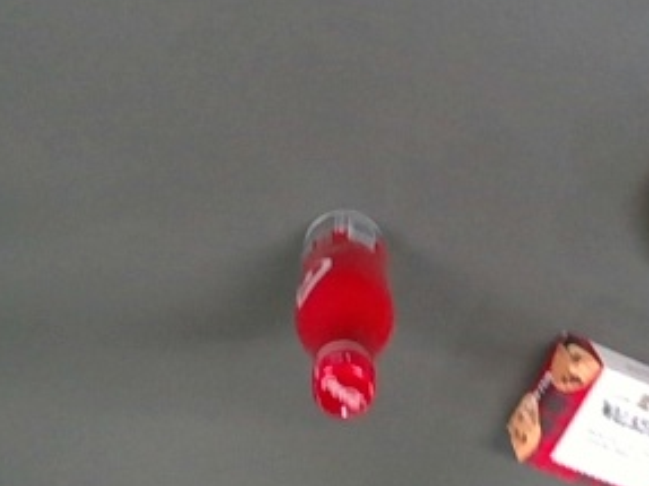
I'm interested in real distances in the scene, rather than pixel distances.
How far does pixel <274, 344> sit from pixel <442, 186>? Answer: approx. 153 mm
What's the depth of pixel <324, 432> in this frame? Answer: approx. 606 mm
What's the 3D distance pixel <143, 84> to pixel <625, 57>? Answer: approx. 291 mm
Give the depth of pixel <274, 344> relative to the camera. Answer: approx. 584 mm
